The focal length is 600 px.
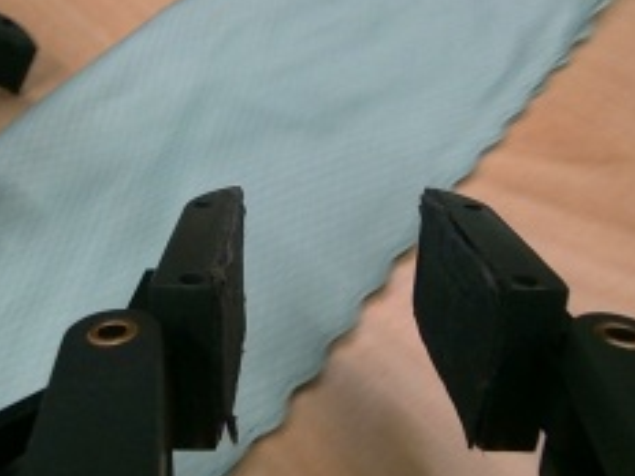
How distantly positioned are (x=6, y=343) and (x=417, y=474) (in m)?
0.102

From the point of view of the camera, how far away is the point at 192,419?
73mm

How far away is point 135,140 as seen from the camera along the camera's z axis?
0.180 m

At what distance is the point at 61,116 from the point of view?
188 millimetres

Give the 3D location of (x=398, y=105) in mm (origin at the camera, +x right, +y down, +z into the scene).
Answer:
(24, -40, 179)

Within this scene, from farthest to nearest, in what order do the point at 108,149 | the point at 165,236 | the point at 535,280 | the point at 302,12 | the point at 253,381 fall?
the point at 302,12
the point at 108,149
the point at 165,236
the point at 253,381
the point at 535,280

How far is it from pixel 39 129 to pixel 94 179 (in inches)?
1.25

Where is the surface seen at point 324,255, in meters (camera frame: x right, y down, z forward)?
(0.002, 0.004, 0.152)

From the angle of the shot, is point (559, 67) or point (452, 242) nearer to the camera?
point (452, 242)

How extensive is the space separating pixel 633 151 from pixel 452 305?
10.9 centimetres

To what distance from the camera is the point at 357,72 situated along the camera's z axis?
18.8 centimetres

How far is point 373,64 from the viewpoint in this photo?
0.190m

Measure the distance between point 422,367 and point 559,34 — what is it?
0.121 meters

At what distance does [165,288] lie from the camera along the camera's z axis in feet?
0.228

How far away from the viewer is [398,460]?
0.123 m

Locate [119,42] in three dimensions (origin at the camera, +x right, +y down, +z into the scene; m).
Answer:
(-0.071, -0.070, 0.206)

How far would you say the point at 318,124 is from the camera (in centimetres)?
17.7

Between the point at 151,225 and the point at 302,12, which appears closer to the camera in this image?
the point at 151,225

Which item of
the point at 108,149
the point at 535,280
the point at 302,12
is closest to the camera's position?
the point at 535,280

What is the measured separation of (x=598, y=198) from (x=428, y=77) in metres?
0.061

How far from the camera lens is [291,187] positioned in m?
0.164

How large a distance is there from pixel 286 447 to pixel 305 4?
154 millimetres

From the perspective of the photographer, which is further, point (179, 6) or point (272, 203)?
point (179, 6)
